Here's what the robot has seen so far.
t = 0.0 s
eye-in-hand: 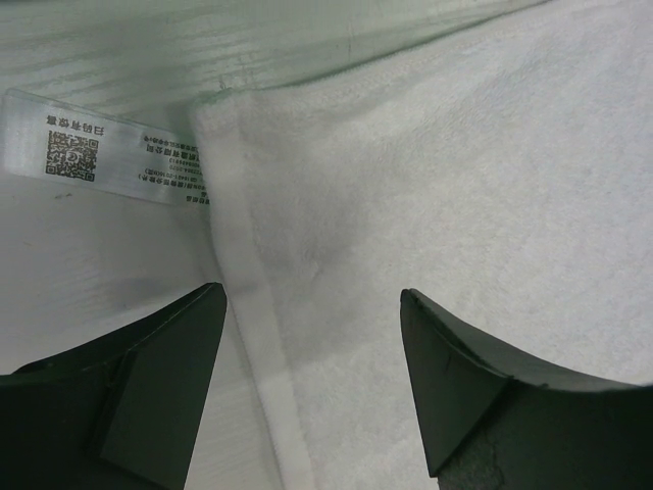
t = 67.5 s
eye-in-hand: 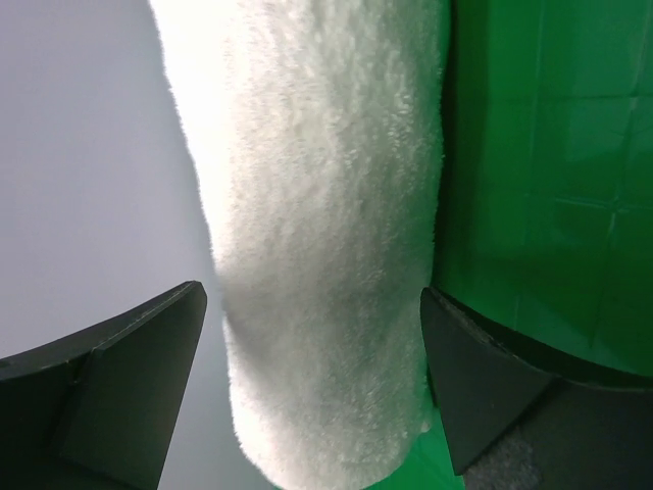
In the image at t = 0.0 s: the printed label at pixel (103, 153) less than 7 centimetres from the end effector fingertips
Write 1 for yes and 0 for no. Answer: 0
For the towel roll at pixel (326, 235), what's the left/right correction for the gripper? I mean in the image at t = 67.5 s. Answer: 0.6 centimetres to the right.
